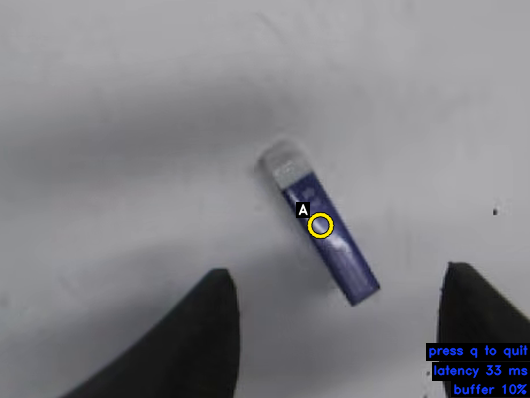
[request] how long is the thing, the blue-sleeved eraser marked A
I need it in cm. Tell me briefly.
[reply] Approximately 5.4 cm.
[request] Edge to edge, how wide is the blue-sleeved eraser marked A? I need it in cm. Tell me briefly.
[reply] 1.1 cm wide.
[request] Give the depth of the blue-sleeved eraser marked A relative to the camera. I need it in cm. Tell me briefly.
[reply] Looks like 16.2 cm.
